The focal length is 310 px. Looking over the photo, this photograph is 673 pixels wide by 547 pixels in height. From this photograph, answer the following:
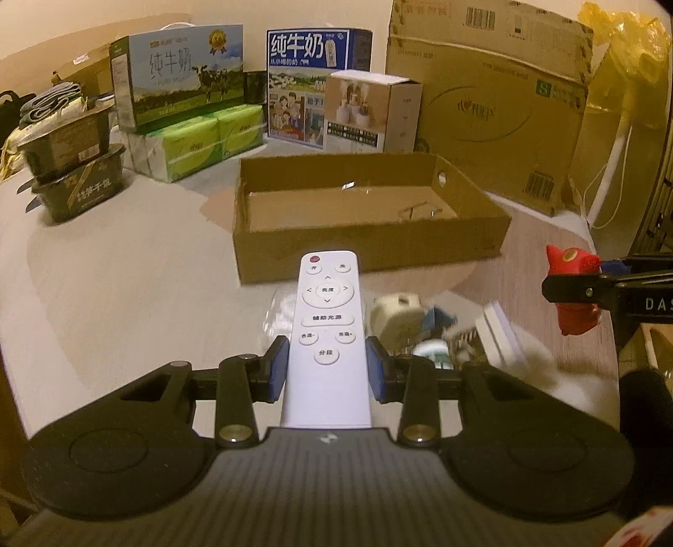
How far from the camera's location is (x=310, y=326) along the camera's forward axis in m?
0.147

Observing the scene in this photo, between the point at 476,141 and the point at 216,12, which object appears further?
the point at 216,12

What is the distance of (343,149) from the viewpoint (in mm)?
551

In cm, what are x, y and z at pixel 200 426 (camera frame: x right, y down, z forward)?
(-9.7, 12.1, 20.2)

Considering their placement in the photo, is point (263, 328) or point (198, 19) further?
point (198, 19)

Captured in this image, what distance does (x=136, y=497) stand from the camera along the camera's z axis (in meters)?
0.036

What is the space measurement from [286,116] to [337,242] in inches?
19.56

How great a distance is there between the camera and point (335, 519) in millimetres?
39

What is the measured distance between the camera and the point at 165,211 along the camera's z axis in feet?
1.450

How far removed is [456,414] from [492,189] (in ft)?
1.598

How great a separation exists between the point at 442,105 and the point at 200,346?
57.0 cm

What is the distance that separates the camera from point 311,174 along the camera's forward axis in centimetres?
48.3

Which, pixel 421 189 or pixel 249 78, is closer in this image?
pixel 421 189

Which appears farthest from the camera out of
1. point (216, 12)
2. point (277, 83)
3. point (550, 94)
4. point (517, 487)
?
point (216, 12)

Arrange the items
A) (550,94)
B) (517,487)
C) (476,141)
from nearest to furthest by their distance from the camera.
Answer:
1. (517,487)
2. (550,94)
3. (476,141)

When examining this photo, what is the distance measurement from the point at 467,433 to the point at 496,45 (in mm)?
608

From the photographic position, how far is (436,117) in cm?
54.0

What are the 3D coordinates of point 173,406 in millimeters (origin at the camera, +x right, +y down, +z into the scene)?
(-39, 35, 66)

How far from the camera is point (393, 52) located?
508 millimetres

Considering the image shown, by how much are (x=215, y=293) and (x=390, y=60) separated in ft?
1.783

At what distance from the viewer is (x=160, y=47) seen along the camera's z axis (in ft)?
1.332

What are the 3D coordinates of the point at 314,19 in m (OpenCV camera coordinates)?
(-0.061, -1.060, 1.034)

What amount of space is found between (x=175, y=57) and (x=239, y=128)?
0.212 metres
